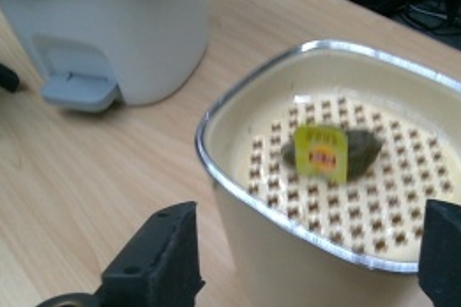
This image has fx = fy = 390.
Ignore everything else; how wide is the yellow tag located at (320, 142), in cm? 2.7 centimetres
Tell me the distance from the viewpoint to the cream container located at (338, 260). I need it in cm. 16.5 centimetres
